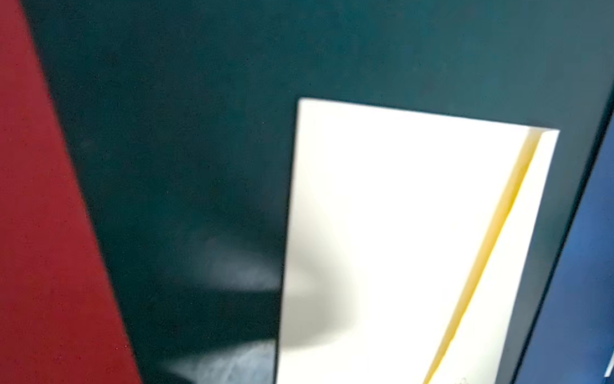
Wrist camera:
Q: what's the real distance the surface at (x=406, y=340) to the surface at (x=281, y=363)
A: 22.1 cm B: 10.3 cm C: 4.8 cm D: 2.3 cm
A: C
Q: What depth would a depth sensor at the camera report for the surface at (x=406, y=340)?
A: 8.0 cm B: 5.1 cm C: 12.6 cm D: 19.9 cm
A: C
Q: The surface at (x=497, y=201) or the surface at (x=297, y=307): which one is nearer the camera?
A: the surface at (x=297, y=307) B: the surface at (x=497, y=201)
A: A
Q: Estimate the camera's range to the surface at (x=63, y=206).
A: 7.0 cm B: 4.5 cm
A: A
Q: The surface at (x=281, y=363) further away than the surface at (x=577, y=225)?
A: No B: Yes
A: A
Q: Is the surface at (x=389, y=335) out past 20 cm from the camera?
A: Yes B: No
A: B
